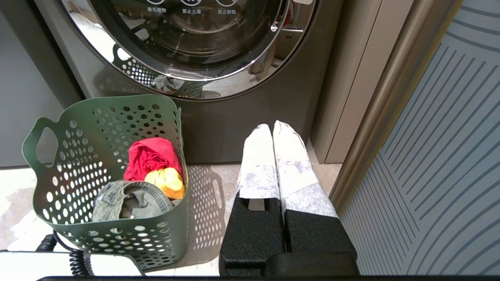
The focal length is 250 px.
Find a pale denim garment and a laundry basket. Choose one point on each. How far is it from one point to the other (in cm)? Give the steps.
Pale denim garment: pixel (129, 199), depth ≈ 60.4 cm
Laundry basket: pixel (103, 123), depth ≈ 67.8 cm
Gap in the image plane ≈ 21.6 cm
Depth gap = 67.8 − 60.4 = 7.4 cm
Total distance = √(gap in the image plane² + depth gap²) = √(21.6² + 7.4²) = 22.8 cm
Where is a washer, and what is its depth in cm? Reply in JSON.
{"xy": [229, 55], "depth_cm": 60.4}
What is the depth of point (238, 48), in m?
0.595
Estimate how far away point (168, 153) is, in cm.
72.8
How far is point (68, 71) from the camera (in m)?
0.667
